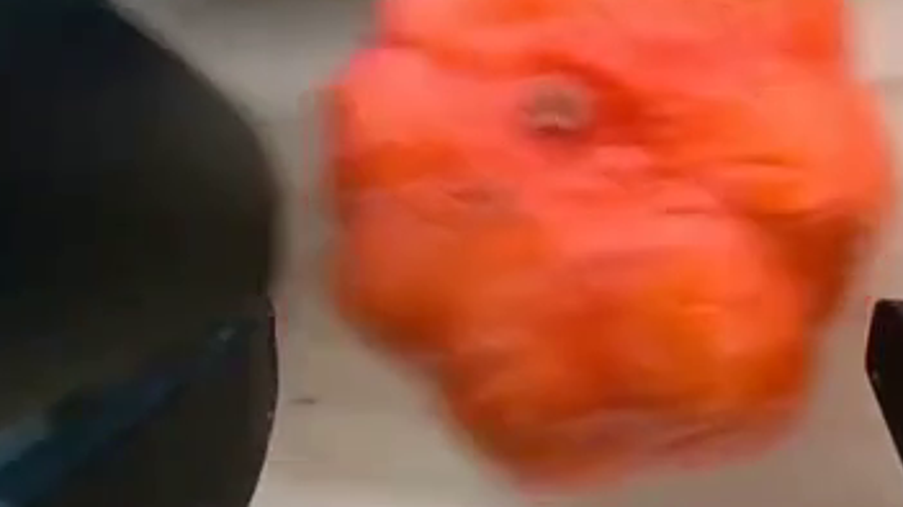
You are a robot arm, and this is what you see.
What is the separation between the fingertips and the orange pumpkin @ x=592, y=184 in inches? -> 1
